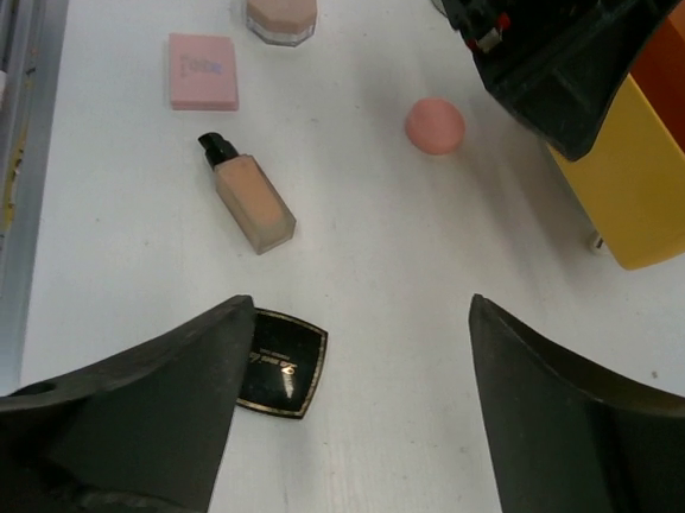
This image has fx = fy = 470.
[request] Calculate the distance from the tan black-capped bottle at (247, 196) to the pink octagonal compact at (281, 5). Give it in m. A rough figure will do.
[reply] Roughly 0.20 m.
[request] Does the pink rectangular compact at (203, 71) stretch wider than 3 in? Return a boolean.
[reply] False
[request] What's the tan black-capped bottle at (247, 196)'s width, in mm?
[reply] Roughly 36 mm.
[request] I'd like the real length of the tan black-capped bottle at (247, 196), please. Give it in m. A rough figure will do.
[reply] Roughly 0.10 m.
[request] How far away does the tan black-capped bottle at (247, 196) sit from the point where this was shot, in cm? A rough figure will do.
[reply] Roughly 34 cm.
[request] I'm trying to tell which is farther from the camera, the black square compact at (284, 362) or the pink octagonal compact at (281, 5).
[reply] The pink octagonal compact.
